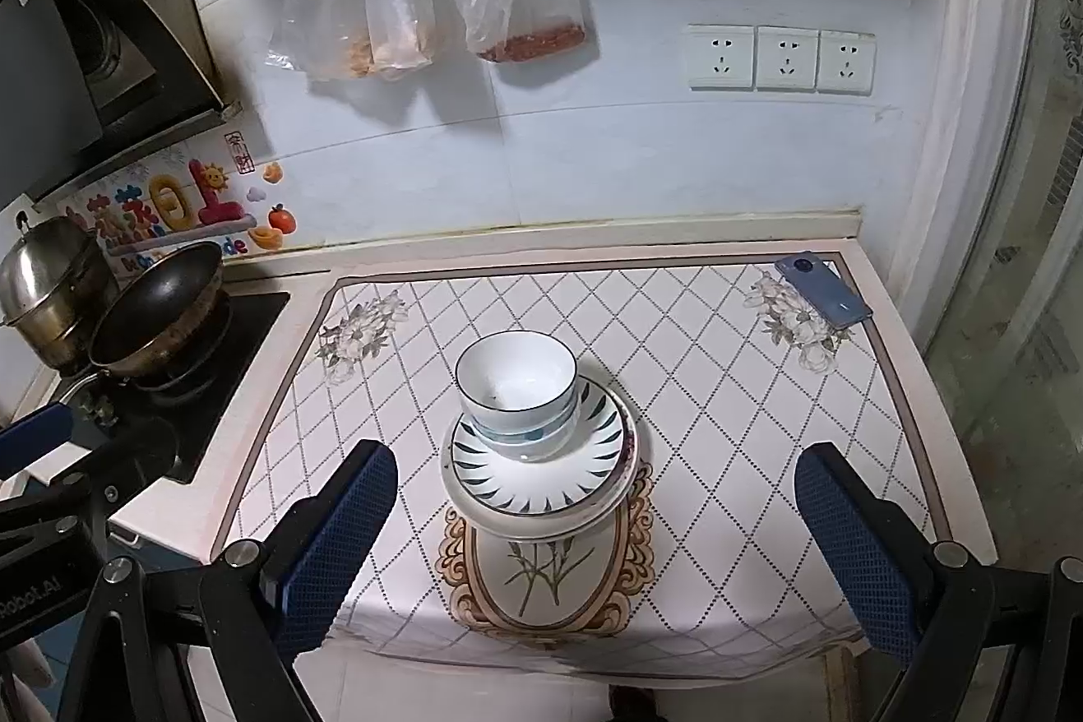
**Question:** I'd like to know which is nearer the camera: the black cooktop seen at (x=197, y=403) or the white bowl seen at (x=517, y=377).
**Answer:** the white bowl

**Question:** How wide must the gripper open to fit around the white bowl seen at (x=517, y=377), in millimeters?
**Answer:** about 109 mm

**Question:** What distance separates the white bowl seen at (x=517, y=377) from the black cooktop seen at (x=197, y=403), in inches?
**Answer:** about 22.2 in

